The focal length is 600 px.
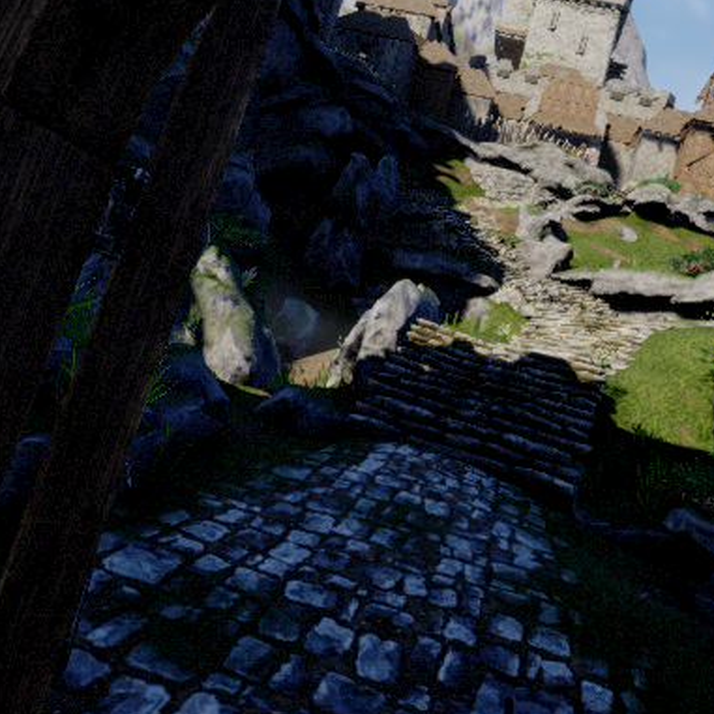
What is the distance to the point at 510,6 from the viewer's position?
67116mm

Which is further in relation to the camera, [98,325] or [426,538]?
[426,538]

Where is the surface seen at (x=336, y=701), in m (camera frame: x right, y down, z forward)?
(-0.08, 1.87, 3.63)

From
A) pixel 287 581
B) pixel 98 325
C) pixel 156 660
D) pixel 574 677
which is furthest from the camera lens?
pixel 287 581

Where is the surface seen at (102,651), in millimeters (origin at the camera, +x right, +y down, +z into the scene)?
(-1268, 1474, 3524)

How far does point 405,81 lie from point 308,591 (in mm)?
43457

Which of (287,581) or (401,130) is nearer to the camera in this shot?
(287,581)

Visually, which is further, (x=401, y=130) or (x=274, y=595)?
(x=401, y=130)

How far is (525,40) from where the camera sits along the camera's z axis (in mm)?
66325

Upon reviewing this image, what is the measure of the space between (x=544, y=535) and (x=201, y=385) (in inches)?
176

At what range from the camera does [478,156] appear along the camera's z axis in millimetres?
36122

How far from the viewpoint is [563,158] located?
3552 centimetres

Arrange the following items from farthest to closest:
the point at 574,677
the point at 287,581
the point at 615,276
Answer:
the point at 615,276 → the point at 287,581 → the point at 574,677

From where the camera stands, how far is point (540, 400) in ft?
34.2

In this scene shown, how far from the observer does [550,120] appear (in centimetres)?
4286

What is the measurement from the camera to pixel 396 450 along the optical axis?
853 centimetres

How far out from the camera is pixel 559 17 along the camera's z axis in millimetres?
63144

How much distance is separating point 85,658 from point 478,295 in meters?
18.8

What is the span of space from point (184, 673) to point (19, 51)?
10.5ft

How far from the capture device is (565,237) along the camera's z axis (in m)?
26.7

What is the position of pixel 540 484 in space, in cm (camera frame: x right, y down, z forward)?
(268, 181, 868)

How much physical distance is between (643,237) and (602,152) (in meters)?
21.9

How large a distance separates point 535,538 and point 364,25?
141 feet
